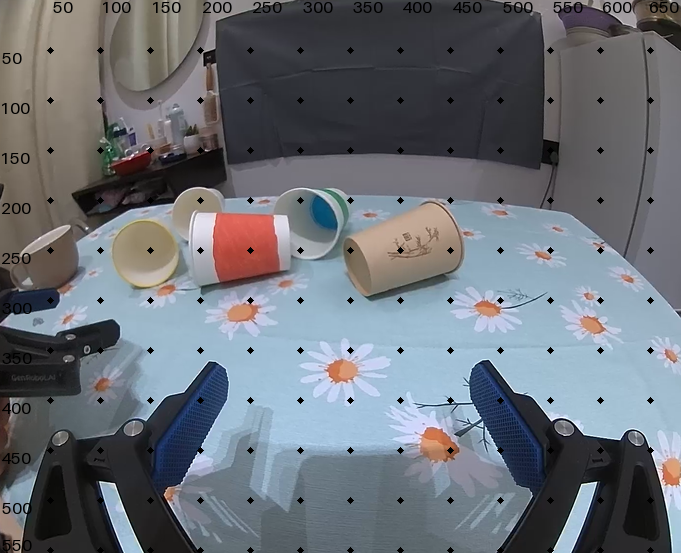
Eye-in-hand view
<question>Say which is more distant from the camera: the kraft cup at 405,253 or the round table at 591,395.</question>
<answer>The kraft cup is the farther one.</answer>
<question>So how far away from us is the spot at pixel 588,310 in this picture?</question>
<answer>Maybe 212 millimetres.</answer>
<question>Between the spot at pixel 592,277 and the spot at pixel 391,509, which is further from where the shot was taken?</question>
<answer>The spot at pixel 592,277, it's more distant.</answer>
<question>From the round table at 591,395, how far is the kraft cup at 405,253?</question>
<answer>Just about 177 millimetres.</answer>
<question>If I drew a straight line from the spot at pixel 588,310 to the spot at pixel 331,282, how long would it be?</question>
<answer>The distance is about 250 millimetres.</answer>
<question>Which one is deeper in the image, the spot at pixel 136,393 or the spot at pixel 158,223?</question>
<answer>Probably the spot at pixel 158,223.</answer>
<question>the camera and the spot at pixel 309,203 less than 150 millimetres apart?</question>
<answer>no</answer>
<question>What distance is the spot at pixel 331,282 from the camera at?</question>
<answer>About 274 millimetres.</answer>
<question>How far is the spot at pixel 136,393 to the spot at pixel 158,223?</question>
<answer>Approximately 178 millimetres.</answer>
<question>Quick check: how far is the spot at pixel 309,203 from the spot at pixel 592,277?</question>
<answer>approx 347 millimetres</answer>
